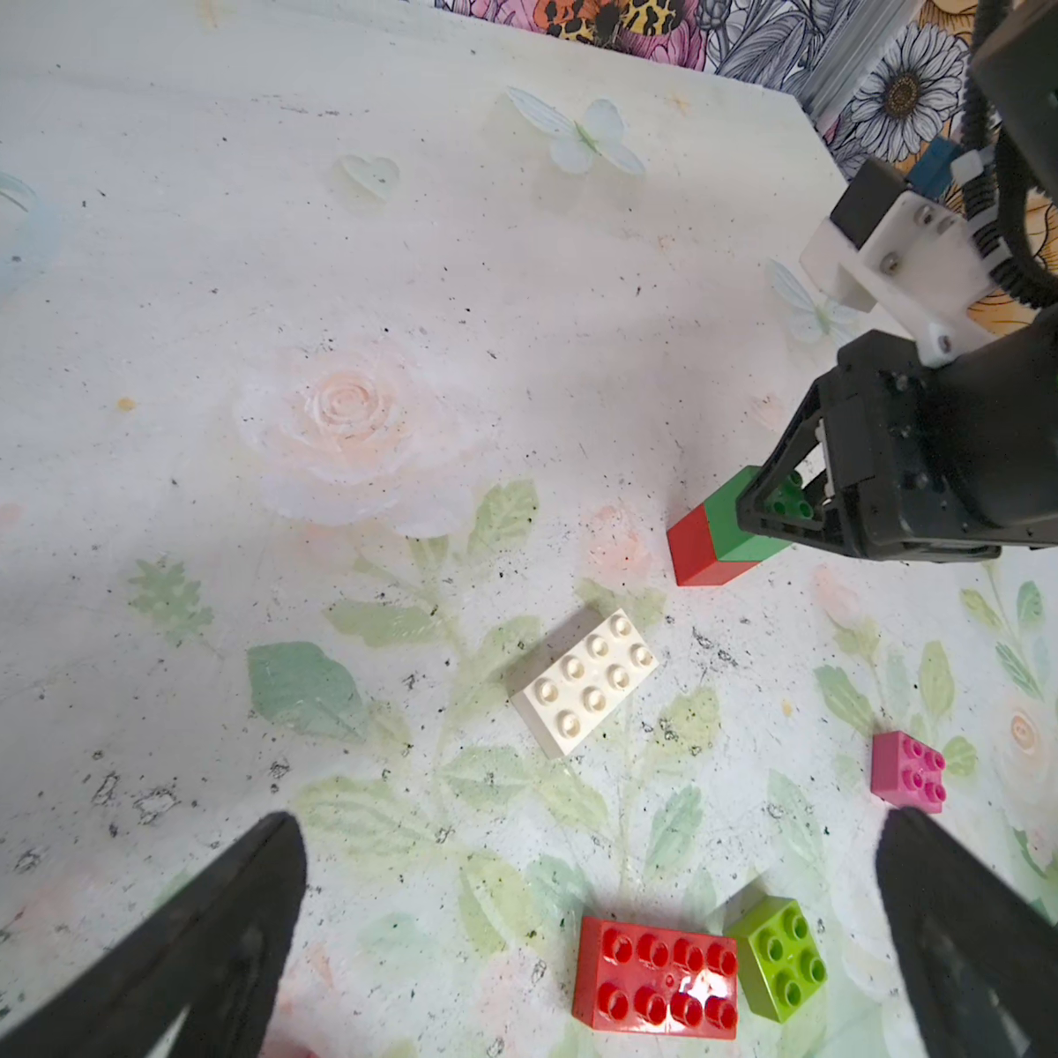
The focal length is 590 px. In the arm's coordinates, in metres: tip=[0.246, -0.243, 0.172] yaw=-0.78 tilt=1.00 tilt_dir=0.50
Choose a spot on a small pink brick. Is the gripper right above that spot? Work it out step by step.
Small pink brick: pixel (909, 765)
Spot straight below the gripper: (425, 840)
Error right in the picture ~ 0.254 m
Error up in the picture ~ 0.032 m
Picture right, in the arm's axes = (cos(yaw), sin(yaw)) = (cos(-0.78), sin(-0.78)) = (0.711, -0.703)
Picture up, in the arm's axes = (-sin(yaw), cos(yaw)) = (0.703, 0.711)
Move = error right * picture right + error up * picture up = 0.254 * (0.711, -0.703) + 0.032 * (0.703, 0.711) = (0.203, -0.156) m
Goal = tip + move = (0.246, -0.243) + (0.203, -0.156) = (0.449, -0.399) m
Length of the move = sqrt(0.203**2 + (-0.156)**2) = 0.256 m
Lined up (within 0.02 m)? 0.256 >= 0.02, so no
